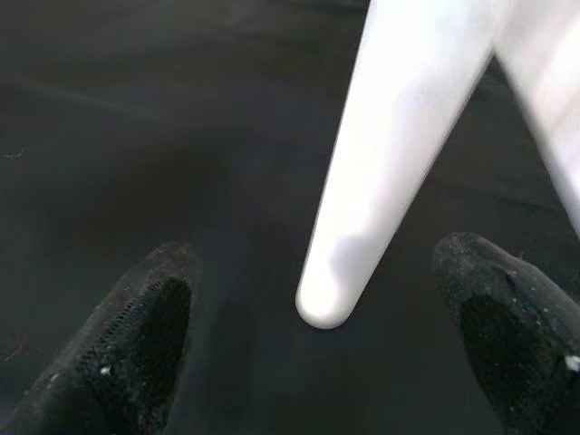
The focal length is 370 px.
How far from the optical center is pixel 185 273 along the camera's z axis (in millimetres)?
86

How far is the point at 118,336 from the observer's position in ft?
0.207

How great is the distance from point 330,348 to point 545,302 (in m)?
0.111

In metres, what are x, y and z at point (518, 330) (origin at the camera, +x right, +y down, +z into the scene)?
(0.042, 0.021, 0.068)

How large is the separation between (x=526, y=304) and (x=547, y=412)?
0.060 ft

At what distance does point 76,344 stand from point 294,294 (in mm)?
126

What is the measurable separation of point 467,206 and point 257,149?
0.142 meters

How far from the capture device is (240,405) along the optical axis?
14.4 centimetres

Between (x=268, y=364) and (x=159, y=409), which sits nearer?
(x=159, y=409)

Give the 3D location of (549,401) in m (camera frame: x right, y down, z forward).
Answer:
(0.044, 0.032, 0.063)

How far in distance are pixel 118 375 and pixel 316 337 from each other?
4.62 inches

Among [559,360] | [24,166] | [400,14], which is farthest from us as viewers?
[24,166]

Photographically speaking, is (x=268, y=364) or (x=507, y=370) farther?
(x=268, y=364)

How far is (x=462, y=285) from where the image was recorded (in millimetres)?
84

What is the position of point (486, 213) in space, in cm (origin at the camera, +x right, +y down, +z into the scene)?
(12.3, -0.1, 23.2)

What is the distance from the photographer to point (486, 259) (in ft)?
0.264

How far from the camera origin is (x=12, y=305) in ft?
0.527

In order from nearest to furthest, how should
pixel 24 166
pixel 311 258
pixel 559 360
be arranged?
pixel 559 360 < pixel 311 258 < pixel 24 166

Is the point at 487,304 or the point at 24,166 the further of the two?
the point at 24,166

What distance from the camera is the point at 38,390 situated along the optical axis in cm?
5.7

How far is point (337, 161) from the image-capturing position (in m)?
0.100

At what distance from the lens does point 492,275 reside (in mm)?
74

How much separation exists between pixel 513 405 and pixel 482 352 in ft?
0.043
